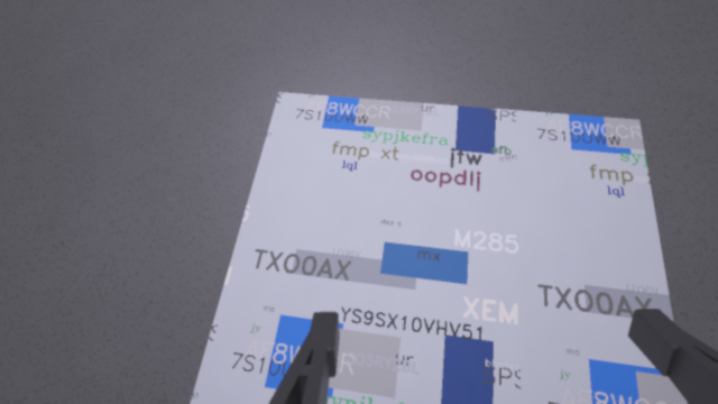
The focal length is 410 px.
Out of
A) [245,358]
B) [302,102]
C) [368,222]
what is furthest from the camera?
[302,102]

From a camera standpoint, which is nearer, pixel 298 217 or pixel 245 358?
pixel 245 358

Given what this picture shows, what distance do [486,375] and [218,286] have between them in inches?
5.24

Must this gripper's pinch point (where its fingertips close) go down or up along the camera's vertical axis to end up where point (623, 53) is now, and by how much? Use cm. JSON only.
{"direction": "up", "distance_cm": 12.3}

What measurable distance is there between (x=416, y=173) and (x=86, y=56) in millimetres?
239

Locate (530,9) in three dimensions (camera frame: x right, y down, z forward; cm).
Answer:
(11.4, -12.8, 26.9)

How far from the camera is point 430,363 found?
18.1cm

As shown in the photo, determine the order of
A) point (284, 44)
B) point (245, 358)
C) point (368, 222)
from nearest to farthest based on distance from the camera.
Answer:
point (245, 358) → point (368, 222) → point (284, 44)

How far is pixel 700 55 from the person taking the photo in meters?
0.244

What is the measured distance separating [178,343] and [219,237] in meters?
0.054

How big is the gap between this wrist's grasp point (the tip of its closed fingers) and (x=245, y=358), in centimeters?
12.4

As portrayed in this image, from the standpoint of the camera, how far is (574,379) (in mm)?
175

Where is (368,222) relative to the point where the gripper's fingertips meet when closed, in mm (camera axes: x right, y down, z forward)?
(-28, -21, 105)

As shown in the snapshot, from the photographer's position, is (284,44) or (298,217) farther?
(284,44)

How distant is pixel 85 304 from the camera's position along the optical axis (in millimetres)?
203

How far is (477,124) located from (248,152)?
0.437 feet

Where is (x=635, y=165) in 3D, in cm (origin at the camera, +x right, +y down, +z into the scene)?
(14.7, -1.9, 21.6)

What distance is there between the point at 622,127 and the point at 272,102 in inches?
7.99

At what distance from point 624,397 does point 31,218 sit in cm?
30.8

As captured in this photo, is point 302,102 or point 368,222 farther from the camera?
point 302,102

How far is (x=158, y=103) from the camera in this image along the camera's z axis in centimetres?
25.5

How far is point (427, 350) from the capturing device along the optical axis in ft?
0.602

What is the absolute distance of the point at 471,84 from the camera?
24.6cm

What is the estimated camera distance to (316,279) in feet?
0.658

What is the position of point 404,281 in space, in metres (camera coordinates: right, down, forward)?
(0.022, 0.039, 0.198)

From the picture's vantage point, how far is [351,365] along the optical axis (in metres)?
0.183
